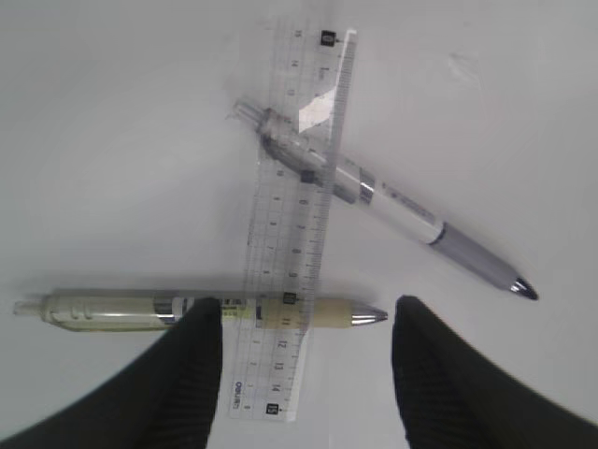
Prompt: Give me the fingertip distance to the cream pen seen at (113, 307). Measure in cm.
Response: 10

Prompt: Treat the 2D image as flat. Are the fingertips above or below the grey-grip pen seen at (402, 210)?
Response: below

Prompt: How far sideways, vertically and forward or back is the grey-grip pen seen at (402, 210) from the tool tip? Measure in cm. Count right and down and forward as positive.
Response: [+4, -1, +7]

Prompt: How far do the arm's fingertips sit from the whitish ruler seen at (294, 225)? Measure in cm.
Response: 7

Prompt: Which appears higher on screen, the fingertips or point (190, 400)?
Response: the fingertips

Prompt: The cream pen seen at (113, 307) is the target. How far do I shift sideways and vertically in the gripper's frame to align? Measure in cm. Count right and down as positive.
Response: [-8, +3]

